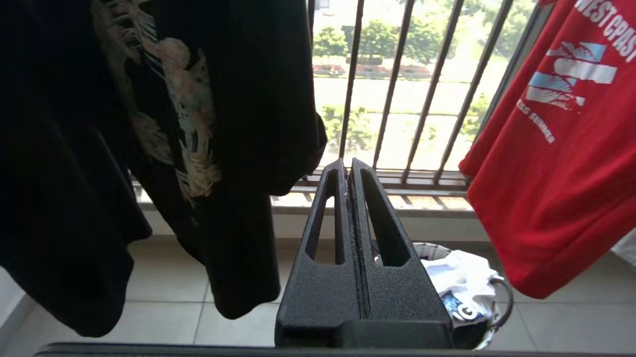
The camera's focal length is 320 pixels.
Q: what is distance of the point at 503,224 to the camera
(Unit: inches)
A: The camera sees the point at 503,224 at a depth of 25.5 inches.
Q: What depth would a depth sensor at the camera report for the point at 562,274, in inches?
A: The scene depth at the point at 562,274 is 21.6 inches.
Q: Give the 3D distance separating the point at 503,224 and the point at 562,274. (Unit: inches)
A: The distance separating the point at 503,224 and the point at 562,274 is roughly 5.2 inches.
